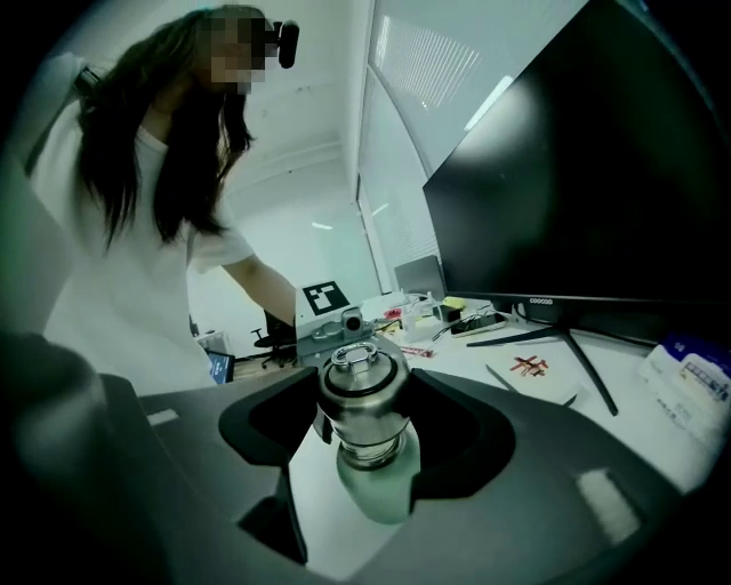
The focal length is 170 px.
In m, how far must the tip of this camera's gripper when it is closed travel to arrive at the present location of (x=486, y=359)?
0.325

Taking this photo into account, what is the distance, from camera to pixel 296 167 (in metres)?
2.577

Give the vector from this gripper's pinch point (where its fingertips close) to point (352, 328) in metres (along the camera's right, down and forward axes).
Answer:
(-0.010, 0.000, 0.103)

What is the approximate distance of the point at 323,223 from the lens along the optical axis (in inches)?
107.14

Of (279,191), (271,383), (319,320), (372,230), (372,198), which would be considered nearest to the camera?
(271,383)

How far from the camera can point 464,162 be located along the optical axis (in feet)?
0.984

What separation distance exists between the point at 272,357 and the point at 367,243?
2.497m

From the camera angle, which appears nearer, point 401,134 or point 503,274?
point 503,274

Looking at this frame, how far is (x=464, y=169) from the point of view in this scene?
308 mm

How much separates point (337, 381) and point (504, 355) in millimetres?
310

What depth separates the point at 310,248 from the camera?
272.5 centimetres

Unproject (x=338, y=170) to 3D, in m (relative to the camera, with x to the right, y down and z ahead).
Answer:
(-0.481, -2.035, 2.702)

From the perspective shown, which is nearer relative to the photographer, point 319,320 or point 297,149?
point 319,320

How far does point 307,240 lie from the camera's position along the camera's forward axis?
271.7cm

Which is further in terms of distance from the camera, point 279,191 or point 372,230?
point 279,191

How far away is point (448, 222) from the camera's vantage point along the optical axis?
1.404ft

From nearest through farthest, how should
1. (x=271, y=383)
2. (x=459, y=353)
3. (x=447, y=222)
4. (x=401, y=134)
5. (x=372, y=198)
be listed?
1. (x=271, y=383)
2. (x=459, y=353)
3. (x=447, y=222)
4. (x=401, y=134)
5. (x=372, y=198)

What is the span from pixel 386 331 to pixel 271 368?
261.6cm

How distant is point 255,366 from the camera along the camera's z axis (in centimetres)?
251.6

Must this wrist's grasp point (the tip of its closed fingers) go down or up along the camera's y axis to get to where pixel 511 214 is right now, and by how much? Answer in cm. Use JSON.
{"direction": "up", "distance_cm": 18.0}

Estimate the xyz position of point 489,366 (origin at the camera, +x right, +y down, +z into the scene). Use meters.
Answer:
(0.217, 0.142, 0.248)

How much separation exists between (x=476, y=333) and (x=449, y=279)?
17.4 centimetres

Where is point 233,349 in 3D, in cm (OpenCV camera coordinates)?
(-255.4, 122.8, 273.5)

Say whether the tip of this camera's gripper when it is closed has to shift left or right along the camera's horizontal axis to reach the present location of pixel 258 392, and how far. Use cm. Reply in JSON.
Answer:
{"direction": "left", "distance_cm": 3.3}

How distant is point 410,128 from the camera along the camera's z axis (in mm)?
644

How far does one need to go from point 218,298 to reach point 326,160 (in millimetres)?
3252

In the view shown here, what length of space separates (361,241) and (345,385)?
9.206 feet
